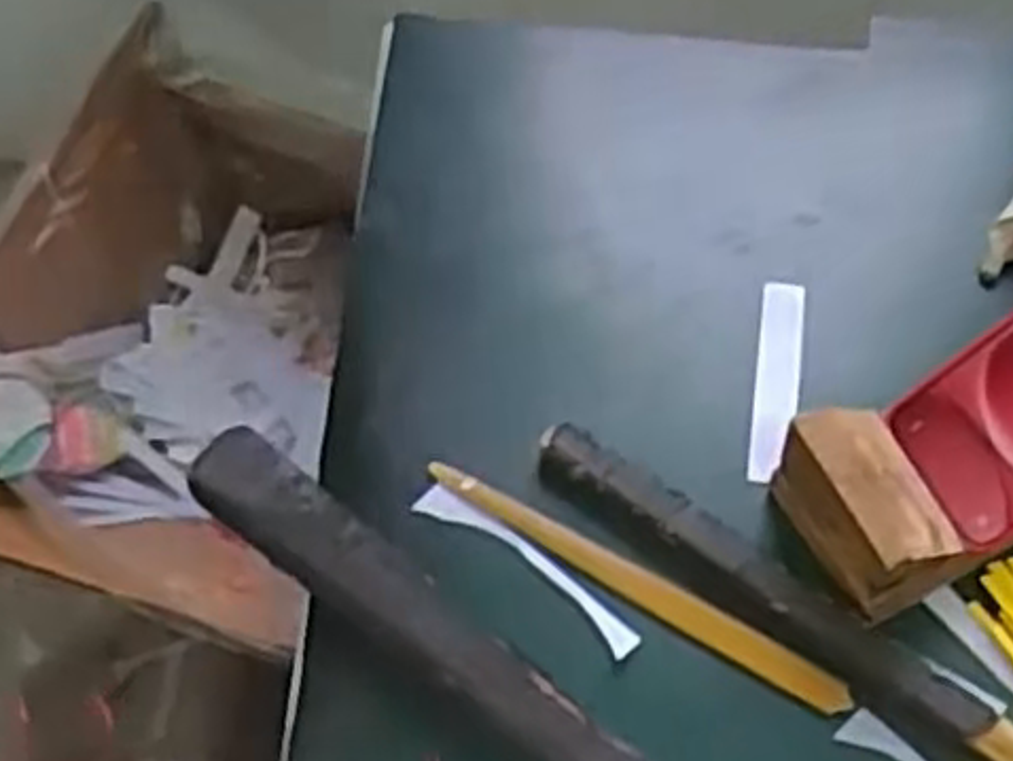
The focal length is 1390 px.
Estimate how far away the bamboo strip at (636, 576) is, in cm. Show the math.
Edge pixels: (430, 466), (853, 710)
Real size ~ 21.9 cm
Size in pixels = sqrt((853 - 430)**2 + (710 - 466)**2) = 488 px
Depth = focal length * real size / size in pixels = 1390 * 21.9 / 488 = 62.4 cm
